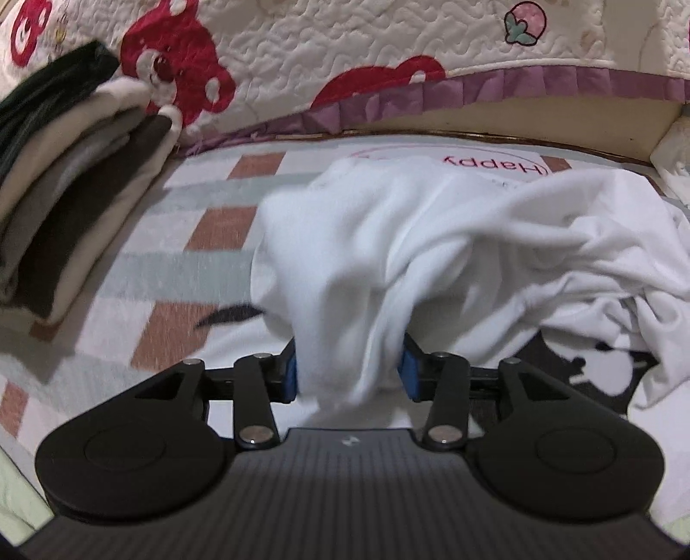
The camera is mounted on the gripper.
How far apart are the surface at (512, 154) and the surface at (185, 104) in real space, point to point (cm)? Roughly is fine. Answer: 49cm
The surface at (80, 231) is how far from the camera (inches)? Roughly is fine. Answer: 10in
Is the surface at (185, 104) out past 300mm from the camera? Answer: Yes
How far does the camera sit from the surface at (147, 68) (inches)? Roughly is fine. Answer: 15in
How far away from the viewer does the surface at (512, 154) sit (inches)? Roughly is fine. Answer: 15in
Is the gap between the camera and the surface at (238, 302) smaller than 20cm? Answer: No
